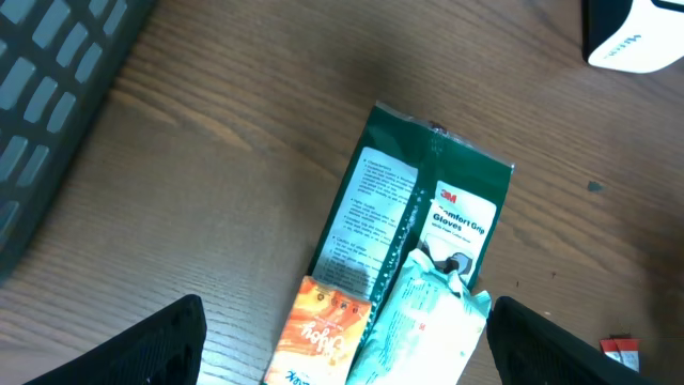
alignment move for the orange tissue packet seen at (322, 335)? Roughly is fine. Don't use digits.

Fourteen millimetres to the left, one hundred sixteen millimetres down

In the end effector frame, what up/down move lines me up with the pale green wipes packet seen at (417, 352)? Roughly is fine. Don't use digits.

One hundred thirty-seven millimetres down

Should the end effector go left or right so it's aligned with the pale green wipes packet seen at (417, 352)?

Right

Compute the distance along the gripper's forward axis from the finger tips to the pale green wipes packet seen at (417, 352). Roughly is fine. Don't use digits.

One hundred millimetres

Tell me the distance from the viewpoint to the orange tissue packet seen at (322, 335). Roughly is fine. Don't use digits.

Two hundred thirty-two millimetres

